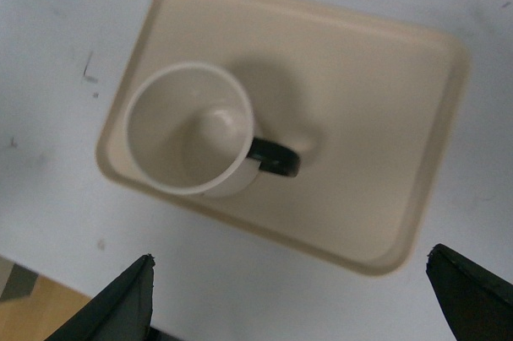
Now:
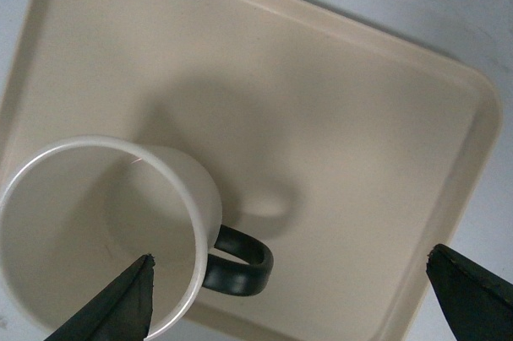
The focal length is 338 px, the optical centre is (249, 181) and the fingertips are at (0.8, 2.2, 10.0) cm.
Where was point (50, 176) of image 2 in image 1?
[158, 97]
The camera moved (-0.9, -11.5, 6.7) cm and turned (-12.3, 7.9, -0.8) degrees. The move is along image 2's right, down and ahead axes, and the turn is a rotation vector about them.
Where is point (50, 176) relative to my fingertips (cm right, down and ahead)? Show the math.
Same point in image 1: (158, 97)
Lens distortion: small
Corrected for the turn = (158, 97) rotated by (12.3, -7.9, 0.8) degrees = (97, 6)
Shift in y = 6 − 176 = -170 px
Pixels from centre = 6 − 181 = -175 px
Depth = (focal length × move down − pixels from centre × move ahead) ÷ shift = (338 × (-11.5) − (-175) × 6.7) ÷ (-170) = (-3887 − (-1172.5)) ÷ (-170) = -2714.5 ÷ (-170) = 16.0 cm
Right of the camera = (x − centre x) × depth ÷ focal length = (50 − 249) × 16.0 ÷ 338 = -9.4 cm
Down from the camera = (y − centre y) × depth ÷ focal length = (176 − 181) × 16.0 ÷ 338 = -0.2 cm
From the fingertips = (right, down, depth) − fingertips = (-9.4, -0.2, 16.0) − (0.8, 2.2, 10.0) = (-10.2, -2.4, 6.0) cm
Between the fingers? no
